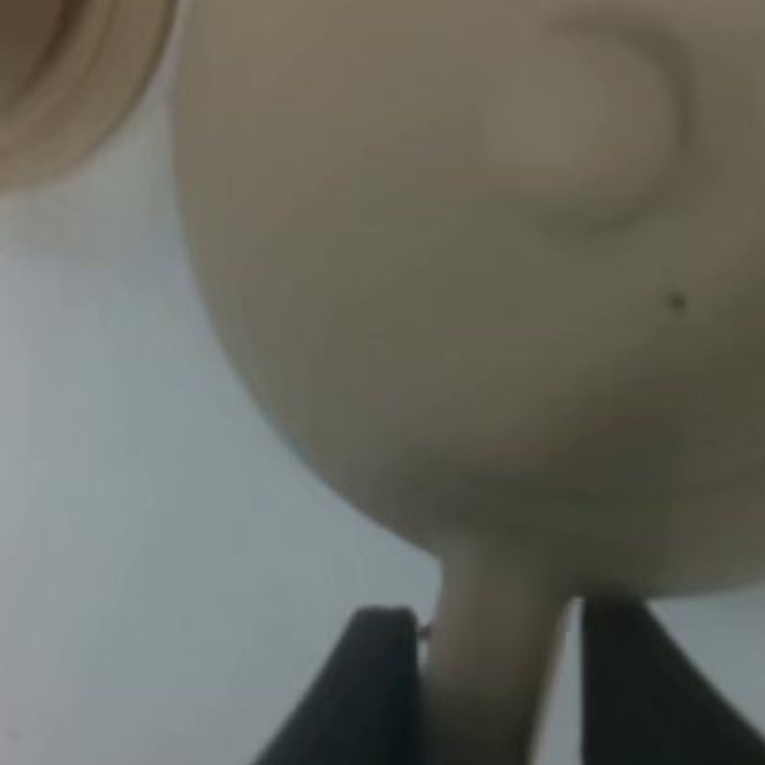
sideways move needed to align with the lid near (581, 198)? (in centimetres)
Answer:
right: 1 centimetre
